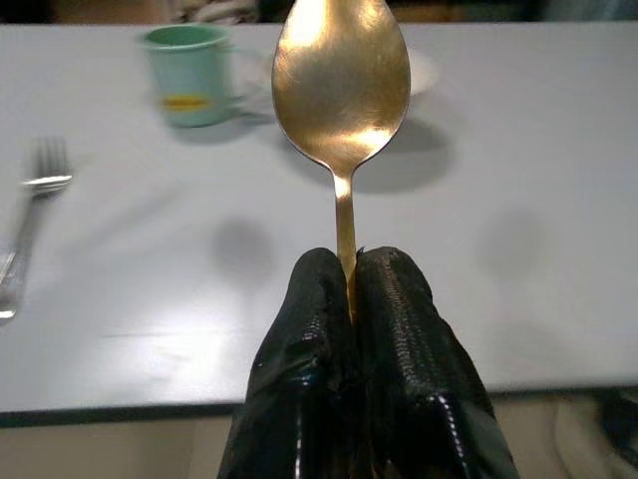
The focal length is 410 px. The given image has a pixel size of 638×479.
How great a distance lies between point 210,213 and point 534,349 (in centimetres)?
22.7

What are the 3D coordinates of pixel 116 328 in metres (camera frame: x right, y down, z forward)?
(-0.115, 0.052, 0.224)

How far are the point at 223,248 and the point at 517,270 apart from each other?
19.3 centimetres

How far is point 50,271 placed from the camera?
0.252 m

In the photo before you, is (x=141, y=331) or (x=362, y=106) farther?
(x=141, y=331)

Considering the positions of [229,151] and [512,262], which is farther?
[229,151]

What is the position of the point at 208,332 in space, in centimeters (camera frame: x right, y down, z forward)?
(-6.2, 5.4, 22.3)

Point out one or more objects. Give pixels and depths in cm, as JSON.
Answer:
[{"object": "gold spoon", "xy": [340, 80], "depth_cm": 12.0}]

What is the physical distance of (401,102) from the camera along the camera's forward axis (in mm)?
120

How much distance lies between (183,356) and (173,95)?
0.831ft

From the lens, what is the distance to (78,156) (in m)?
0.348

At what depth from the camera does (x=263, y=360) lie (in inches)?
2.55

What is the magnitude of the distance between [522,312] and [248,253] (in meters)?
0.172

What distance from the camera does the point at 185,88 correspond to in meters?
0.369

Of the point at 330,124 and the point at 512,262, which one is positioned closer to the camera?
the point at 330,124

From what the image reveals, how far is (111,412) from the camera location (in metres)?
0.189

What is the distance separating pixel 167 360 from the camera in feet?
0.690

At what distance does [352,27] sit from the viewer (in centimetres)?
12.0
